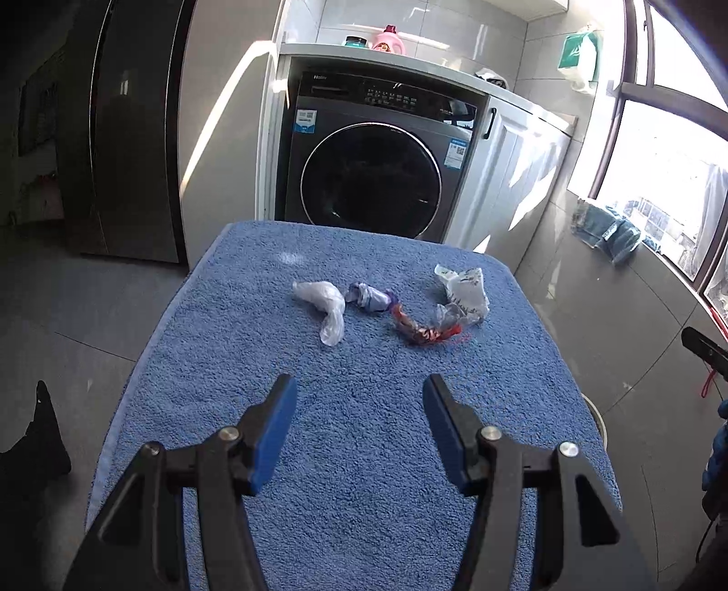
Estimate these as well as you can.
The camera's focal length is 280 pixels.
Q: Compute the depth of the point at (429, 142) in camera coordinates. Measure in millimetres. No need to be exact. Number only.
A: 780
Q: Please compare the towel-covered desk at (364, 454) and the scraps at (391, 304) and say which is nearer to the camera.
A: towel-covered desk
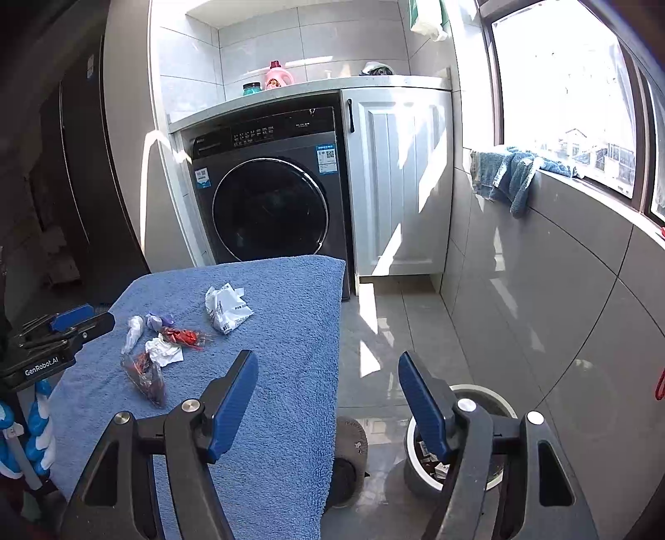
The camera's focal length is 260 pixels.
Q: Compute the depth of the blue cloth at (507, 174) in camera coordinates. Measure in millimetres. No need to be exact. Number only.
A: 449
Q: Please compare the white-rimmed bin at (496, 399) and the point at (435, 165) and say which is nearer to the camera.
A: white-rimmed bin at (496, 399)
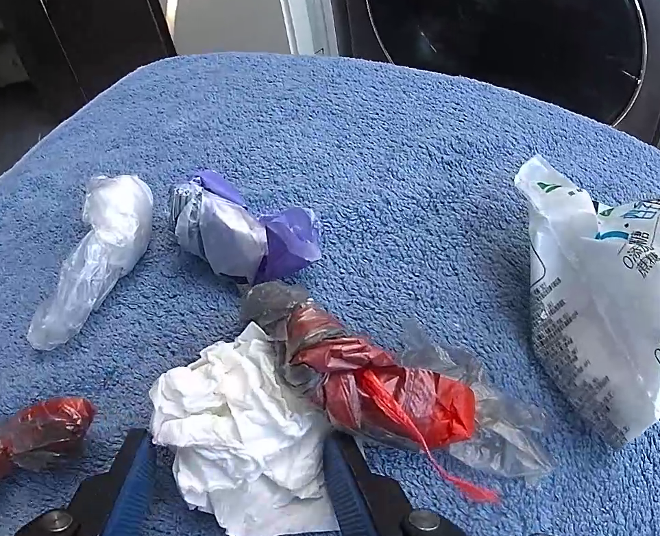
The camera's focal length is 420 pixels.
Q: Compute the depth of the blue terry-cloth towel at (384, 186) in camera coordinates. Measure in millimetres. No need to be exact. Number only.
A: 203
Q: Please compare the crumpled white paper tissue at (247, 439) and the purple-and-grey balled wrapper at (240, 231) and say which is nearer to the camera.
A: crumpled white paper tissue
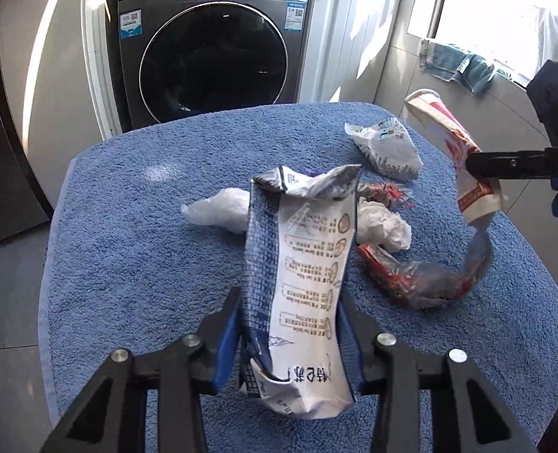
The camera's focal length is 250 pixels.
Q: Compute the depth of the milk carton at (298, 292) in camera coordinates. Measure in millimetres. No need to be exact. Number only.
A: 104
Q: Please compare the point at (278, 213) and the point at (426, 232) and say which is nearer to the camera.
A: point at (278, 213)
